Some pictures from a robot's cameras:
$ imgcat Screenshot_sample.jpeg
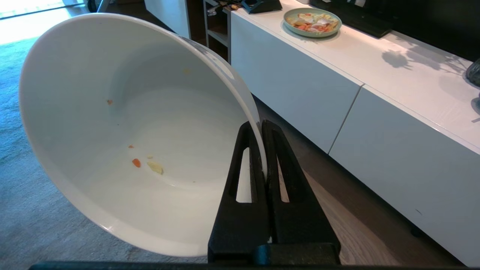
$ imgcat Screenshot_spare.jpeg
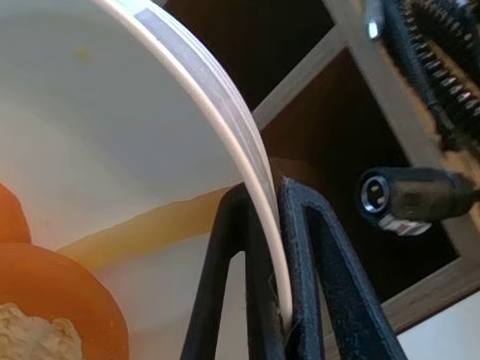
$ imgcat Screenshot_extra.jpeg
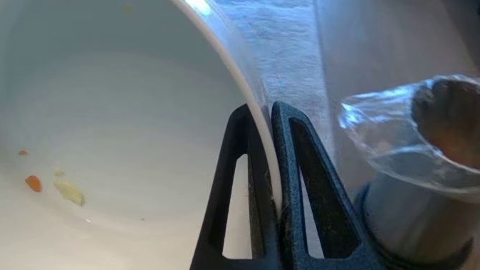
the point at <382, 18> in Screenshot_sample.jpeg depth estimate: 84.3 cm
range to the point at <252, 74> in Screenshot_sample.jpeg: 99.1 cm
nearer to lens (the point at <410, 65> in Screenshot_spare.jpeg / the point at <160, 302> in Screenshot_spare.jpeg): the point at <160, 302> in Screenshot_spare.jpeg
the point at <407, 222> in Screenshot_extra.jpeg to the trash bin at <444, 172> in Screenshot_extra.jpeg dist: 15.6 cm
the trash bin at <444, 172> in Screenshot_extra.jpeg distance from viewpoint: 60.5 cm
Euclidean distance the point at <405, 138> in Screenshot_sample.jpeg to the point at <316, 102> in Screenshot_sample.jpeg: 27.0 cm
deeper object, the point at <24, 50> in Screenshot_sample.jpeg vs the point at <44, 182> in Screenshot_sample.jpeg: the point at <24, 50> in Screenshot_sample.jpeg
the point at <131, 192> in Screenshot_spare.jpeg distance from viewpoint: 14.6 cm
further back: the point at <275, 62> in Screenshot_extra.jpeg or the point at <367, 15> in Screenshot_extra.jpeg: the point at <367, 15> in Screenshot_extra.jpeg
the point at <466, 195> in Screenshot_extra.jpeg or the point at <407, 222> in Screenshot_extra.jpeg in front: the point at <466, 195> in Screenshot_extra.jpeg
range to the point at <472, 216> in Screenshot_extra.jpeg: 67.5 cm
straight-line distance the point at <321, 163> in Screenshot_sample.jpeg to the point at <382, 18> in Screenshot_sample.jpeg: 56.4 cm
